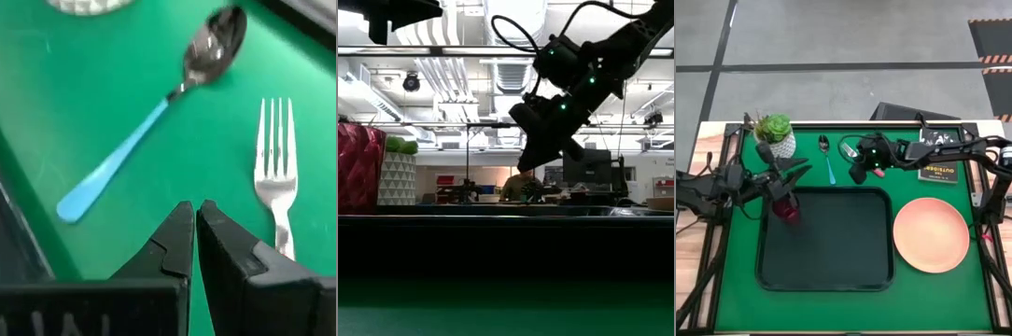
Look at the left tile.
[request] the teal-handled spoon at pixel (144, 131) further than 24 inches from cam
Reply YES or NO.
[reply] NO
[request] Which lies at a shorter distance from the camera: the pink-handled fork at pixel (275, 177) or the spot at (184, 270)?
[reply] the spot at (184, 270)
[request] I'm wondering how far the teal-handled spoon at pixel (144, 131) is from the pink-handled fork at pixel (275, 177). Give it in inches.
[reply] 4.3 inches
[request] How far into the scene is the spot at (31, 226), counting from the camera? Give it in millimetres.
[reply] 226 millimetres
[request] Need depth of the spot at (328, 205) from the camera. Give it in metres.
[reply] 0.209 metres
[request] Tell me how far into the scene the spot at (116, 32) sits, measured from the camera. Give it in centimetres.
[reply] 32.0 centimetres
